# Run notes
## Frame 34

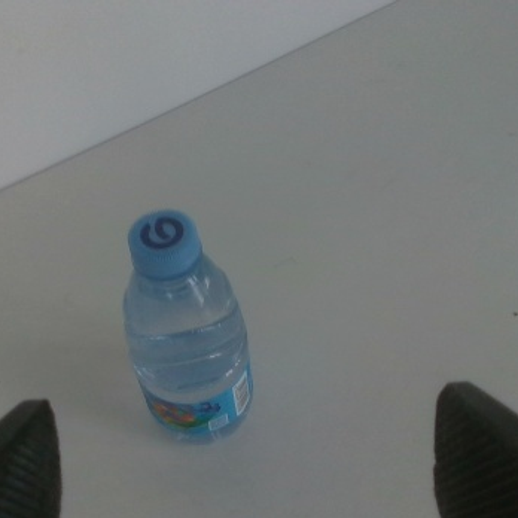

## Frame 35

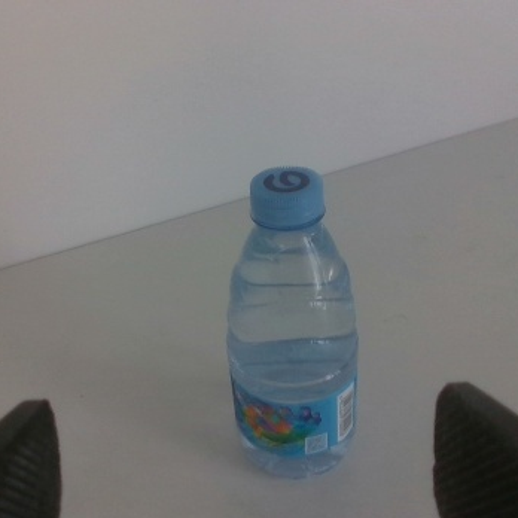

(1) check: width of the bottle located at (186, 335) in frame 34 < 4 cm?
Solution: no
